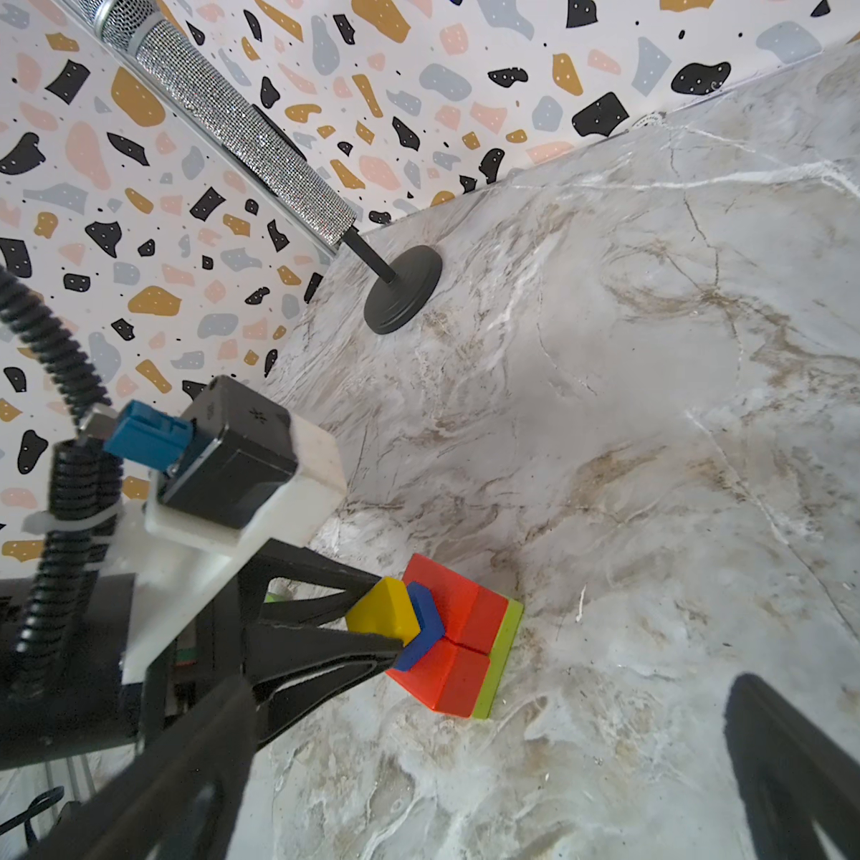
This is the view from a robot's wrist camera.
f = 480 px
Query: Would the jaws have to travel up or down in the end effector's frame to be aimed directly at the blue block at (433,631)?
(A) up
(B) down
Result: B
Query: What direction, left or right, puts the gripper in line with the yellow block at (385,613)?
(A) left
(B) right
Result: A
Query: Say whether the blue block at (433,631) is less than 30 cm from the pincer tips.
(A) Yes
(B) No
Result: A
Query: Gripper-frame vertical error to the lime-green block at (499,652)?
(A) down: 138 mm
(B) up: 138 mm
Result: A
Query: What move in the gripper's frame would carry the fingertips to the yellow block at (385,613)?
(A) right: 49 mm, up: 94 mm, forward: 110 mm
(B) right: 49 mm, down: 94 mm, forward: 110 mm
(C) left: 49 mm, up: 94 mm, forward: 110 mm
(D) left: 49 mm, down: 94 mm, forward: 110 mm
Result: D
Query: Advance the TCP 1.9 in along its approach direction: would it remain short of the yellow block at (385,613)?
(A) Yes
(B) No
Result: A
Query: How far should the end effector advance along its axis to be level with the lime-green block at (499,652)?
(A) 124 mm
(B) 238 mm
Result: A
